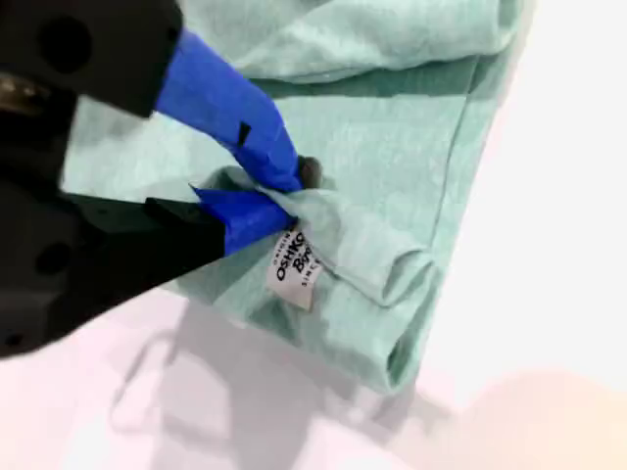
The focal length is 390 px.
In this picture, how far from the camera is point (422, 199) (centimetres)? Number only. 11.5
